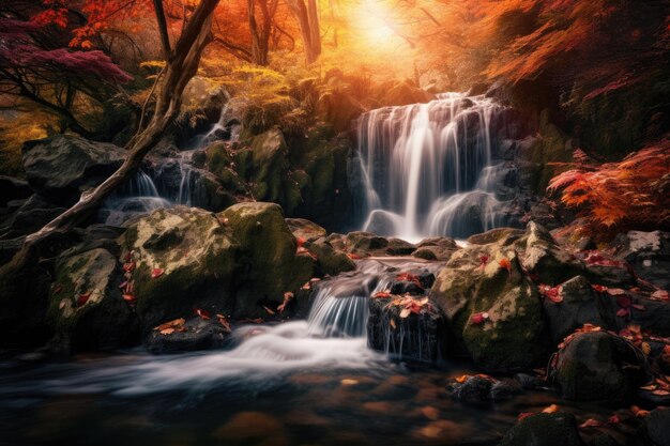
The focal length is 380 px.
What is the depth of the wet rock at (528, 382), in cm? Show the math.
Opposite edges: (514, 379), (545, 384)
Real size ≈ 33.4 cm
Size in the image = √((545 − 514)² + (384 − 379)²) = 31 px
Depth = focal length × real size ÷ size in the image = 380 × 33.4 ÷ 31 = 409.4 cm
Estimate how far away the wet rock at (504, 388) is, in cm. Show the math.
Opposite edges: (490, 396), (522, 387)
Real size ≈ 33.6 cm
Size in the image = √((522 − 490)² + (396 − 387)²) = 33 px
Depth = focal length × real size ÷ size in the image = 380 × 33.6 ÷ 33 = 386.9 cm
